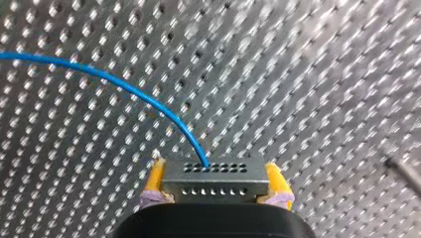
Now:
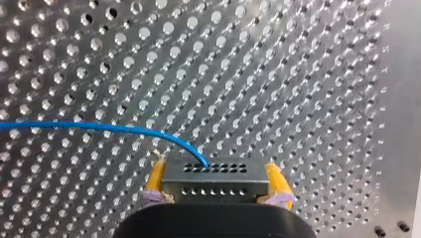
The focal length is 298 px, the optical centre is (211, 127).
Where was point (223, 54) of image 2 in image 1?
out of view
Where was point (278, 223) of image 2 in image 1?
on the gripper
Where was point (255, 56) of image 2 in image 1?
out of view
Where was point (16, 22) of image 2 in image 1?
out of view
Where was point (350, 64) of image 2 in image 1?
out of view
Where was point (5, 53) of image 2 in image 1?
out of view
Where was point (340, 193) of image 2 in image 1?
out of view
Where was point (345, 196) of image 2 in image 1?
out of view
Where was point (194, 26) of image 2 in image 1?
out of view
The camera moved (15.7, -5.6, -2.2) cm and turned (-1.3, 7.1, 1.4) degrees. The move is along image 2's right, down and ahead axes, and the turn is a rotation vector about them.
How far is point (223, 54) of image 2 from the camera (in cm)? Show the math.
In image 1: out of view, so can't triangulate
Depth by eye ≈ 25.7 cm
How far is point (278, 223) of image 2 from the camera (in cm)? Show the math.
In image 1: it moves with the camera, so can't triangulate
Depth by eye ≈ 8.1 cm
